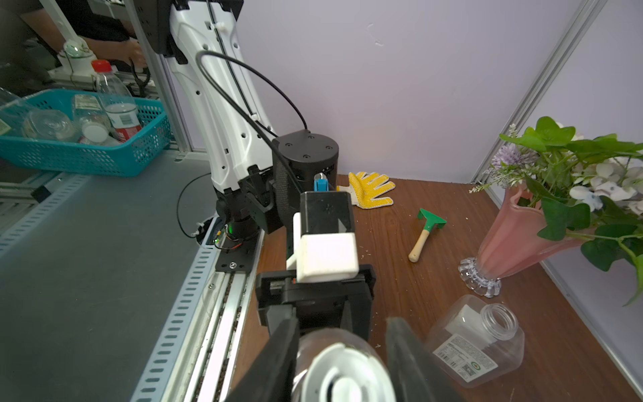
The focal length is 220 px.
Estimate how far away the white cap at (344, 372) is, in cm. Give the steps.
Real size ~ 2.7 cm
Opposite edges: (307, 372), (386, 372)
Size in the image = 386 - 307 = 79 px
Depth = focal length * real size / size in the image = 220 * 2.7 / 79 = 7.5 cm
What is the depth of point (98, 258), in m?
0.458
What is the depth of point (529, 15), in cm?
53.7
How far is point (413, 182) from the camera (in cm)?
79.0
